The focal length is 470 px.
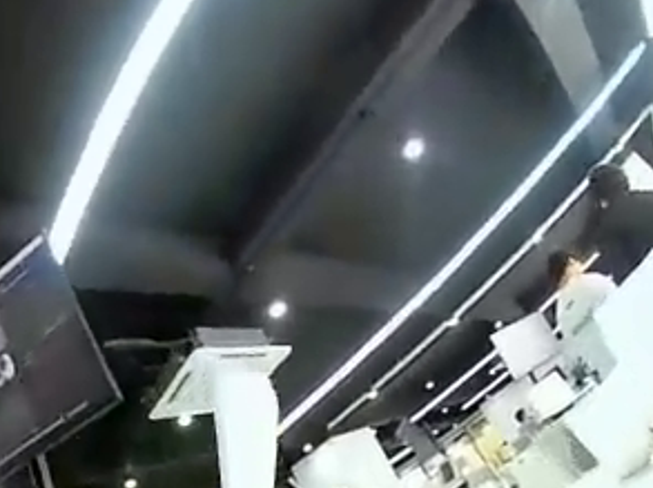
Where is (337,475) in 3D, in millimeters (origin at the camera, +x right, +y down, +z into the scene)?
(225, 3084, 5773)

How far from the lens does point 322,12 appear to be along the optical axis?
7.727ft

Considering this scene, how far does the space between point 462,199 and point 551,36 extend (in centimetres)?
166.7

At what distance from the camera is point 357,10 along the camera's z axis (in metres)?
2.442

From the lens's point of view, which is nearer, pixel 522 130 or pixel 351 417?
pixel 522 130

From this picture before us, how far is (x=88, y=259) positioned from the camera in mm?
2560

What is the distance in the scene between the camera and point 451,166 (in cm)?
369.6

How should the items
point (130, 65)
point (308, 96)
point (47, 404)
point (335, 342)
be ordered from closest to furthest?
1. point (47, 404)
2. point (130, 65)
3. point (308, 96)
4. point (335, 342)

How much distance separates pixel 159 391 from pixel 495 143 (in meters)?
3.393

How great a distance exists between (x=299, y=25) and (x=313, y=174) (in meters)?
0.971

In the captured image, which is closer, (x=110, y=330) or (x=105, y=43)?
(x=105, y=43)

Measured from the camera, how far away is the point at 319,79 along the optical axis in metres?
2.645

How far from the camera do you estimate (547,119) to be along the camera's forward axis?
3899mm

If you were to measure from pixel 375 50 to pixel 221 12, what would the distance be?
3.263ft

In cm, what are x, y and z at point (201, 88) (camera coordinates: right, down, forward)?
(-61.9, -83.8, 231.5)

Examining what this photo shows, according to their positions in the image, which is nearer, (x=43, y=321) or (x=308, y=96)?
(x=43, y=321)

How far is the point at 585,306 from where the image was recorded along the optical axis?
236.7 cm

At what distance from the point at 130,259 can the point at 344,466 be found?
15.058ft

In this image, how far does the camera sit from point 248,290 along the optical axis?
11.432 ft

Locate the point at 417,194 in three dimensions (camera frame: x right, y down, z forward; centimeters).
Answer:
(73.8, -40.6, 373.6)

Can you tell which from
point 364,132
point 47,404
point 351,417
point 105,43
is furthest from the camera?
point 351,417

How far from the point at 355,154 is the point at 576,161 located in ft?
9.893

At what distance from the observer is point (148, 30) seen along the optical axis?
1.471 meters
